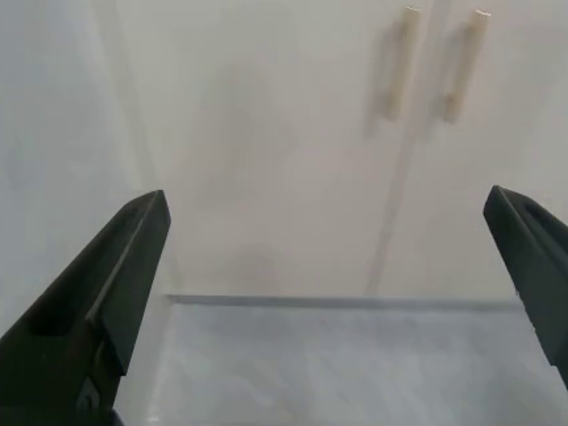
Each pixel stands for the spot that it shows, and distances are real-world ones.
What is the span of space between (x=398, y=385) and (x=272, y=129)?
0.625 meters

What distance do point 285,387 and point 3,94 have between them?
72.6cm

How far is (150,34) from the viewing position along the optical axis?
542 millimetres

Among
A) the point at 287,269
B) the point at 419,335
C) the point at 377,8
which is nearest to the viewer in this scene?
the point at 377,8

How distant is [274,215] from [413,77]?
12.58 inches

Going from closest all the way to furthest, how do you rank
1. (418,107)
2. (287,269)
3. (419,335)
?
(418,107) → (287,269) → (419,335)

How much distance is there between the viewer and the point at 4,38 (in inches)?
18.27

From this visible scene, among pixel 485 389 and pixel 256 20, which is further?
pixel 485 389

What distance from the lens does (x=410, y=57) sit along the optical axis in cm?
54.6

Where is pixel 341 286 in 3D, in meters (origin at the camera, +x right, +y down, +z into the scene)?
(0.120, 0.154, 0.886)

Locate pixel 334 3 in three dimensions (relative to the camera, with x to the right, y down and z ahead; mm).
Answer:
(59, -248, 506)

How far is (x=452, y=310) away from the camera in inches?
40.64

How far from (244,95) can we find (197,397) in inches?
24.68

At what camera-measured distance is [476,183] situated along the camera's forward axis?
68.9 centimetres

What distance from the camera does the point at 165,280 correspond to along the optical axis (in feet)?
2.887

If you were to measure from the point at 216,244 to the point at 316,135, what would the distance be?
0.298 meters

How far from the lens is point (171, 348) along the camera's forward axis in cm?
95.0

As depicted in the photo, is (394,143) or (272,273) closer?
(394,143)

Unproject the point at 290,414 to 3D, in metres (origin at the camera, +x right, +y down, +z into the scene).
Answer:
(0.013, 0.409, 0.855)

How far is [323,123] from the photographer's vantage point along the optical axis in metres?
0.617

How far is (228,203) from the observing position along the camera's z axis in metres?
0.728

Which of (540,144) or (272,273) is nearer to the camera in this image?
(540,144)

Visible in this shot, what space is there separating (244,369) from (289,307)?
7.30 inches
